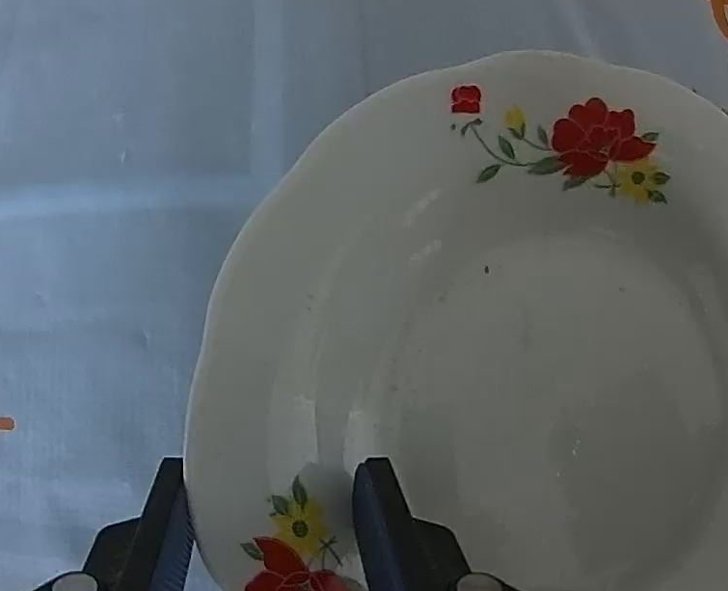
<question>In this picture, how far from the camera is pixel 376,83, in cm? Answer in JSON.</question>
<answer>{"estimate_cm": 18}</answer>
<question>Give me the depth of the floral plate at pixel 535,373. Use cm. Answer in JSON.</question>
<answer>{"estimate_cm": 14}</answer>
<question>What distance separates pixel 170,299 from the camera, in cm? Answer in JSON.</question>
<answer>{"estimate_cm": 16}</answer>
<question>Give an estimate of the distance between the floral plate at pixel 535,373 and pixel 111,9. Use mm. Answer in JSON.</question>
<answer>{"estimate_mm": 189}</answer>
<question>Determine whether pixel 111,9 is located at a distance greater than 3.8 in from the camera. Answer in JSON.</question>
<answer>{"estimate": true}</answer>
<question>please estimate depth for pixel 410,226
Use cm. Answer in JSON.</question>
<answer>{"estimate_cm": 13}</answer>
